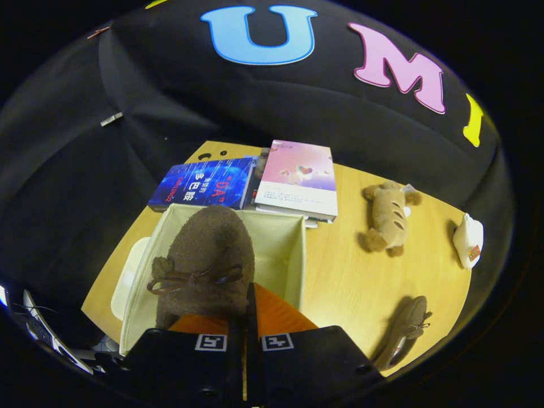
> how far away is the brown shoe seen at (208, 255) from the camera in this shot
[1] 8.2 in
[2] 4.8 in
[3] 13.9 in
2
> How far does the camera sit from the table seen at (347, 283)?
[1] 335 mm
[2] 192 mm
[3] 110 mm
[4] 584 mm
1
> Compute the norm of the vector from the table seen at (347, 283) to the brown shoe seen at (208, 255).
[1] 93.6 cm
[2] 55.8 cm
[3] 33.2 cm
3
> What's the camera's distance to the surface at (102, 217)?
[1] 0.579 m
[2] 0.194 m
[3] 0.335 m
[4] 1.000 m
1
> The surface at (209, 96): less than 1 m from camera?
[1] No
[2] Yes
2
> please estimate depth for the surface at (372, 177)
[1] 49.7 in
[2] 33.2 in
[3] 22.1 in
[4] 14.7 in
3
